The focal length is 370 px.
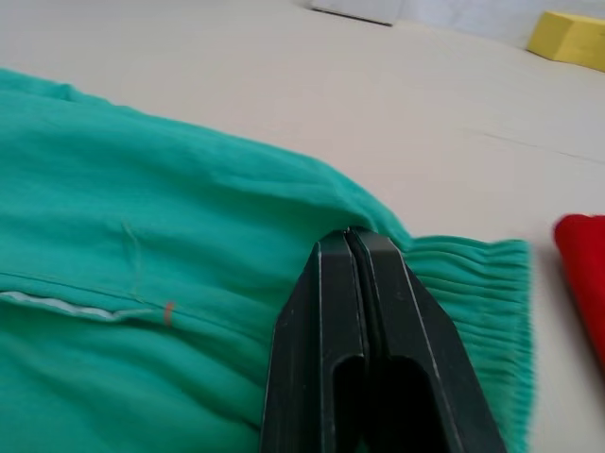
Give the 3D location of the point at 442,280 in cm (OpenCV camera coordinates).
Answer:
(3.9, 1.6, 10.4)

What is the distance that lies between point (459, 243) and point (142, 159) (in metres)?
0.105

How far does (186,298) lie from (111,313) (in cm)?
1.9

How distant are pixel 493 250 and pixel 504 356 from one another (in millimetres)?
38

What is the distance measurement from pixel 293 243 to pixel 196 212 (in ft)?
0.106

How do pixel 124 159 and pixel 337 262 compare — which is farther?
pixel 124 159

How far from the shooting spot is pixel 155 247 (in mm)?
107

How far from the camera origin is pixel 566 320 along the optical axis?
4.69 inches

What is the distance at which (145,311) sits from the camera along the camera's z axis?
9.2 cm

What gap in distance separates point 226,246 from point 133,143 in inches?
1.97

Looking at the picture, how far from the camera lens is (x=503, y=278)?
0.109 meters

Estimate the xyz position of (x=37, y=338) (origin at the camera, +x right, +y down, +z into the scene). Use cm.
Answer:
(-6.3, 2.7, 8.8)

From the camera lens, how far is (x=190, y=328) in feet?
0.294

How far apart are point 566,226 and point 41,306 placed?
0.590ft

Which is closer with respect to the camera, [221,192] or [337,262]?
[337,262]

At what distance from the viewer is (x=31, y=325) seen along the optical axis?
3.52 inches

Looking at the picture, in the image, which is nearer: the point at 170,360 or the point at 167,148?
the point at 170,360

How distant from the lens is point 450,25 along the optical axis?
1.945 feet

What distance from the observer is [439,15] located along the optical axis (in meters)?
0.587

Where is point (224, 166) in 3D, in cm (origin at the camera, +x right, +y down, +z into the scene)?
(-2.4, -1.7, 11.3)

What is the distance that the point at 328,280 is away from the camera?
0.220 ft
